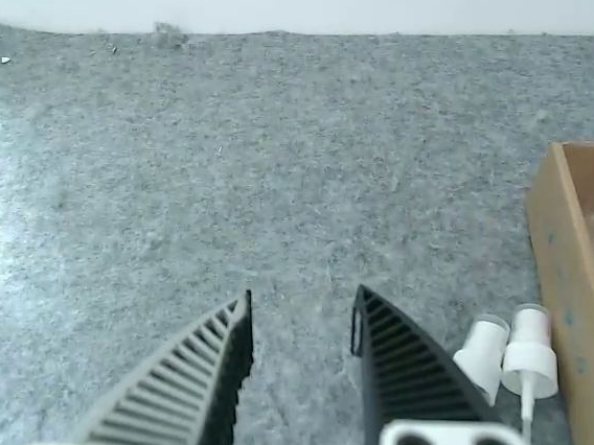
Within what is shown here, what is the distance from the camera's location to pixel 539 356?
22.5 cm

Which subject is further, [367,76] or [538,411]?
[367,76]

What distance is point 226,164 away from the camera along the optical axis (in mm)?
358

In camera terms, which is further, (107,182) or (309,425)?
(107,182)

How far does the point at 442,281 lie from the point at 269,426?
13.2 centimetres

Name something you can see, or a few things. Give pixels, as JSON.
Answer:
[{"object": "spray tops", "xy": [530, 361]}, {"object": "box wall", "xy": [577, 286]}]

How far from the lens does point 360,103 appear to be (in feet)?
1.31

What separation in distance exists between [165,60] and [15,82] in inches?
5.29

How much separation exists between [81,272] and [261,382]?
0.14 m

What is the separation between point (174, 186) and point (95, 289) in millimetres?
93

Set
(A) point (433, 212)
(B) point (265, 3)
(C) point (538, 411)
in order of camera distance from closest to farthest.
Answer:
1. (C) point (538, 411)
2. (A) point (433, 212)
3. (B) point (265, 3)

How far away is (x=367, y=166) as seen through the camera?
0.35 meters

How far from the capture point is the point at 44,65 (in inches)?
17.75

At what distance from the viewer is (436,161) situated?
1.152 ft

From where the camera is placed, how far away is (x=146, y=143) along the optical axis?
14.80 inches

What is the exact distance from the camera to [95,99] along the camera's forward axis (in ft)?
1.36

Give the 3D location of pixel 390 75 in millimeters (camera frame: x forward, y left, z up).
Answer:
(423, -84, 131)

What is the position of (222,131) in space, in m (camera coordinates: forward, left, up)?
(0.384, 0.061, 0.074)
